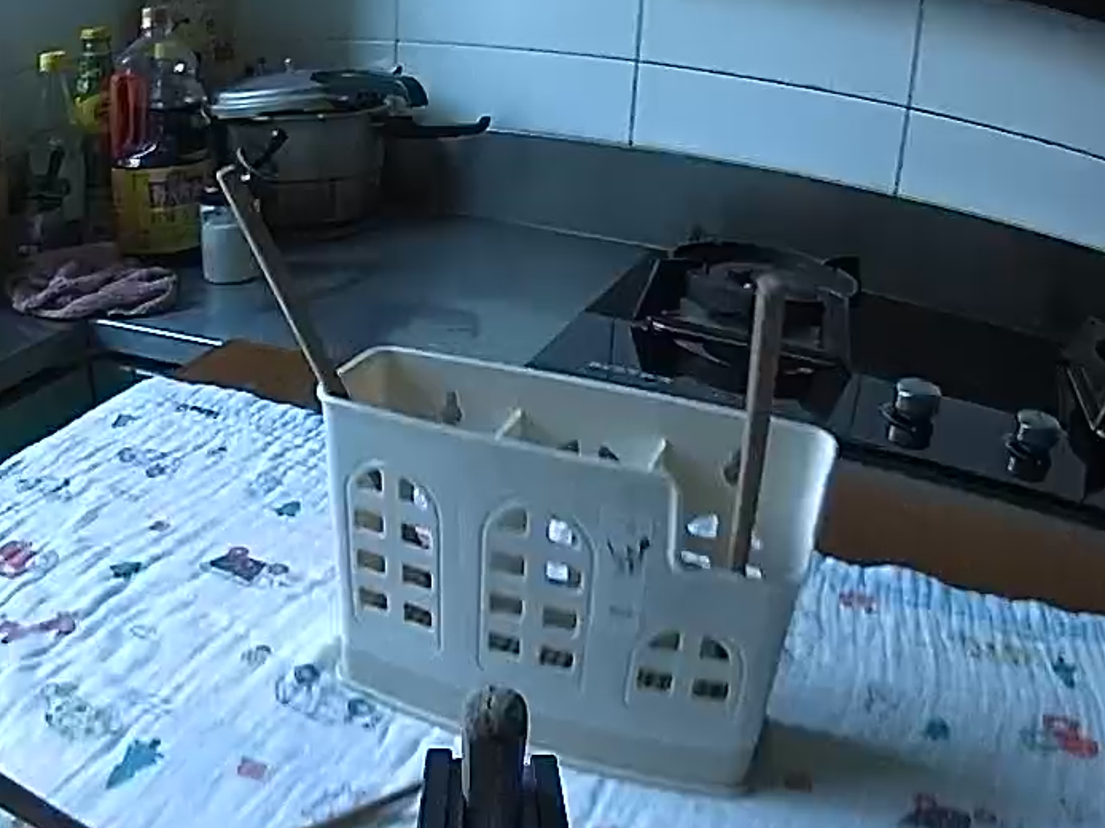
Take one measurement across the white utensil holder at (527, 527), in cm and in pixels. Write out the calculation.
Actual size ≈ 18.4 cm
Edge pixels: (334, 519), (790, 615)
Apparent size = √((790 - 334)² + (615 - 519)²) = 466 px
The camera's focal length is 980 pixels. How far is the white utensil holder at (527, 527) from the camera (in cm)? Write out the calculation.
Distance from the camera = focal length · actual size / apparent size = 980 · 18.4 / 466 = 38.7 cm
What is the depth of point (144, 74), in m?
0.939
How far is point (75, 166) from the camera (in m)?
1.018
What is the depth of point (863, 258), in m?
1.048
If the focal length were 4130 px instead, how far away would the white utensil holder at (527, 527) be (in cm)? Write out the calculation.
Distance from the camera = focal length · actual size / apparent size = 4130 · 18.4 / 466 = 163.1 cm
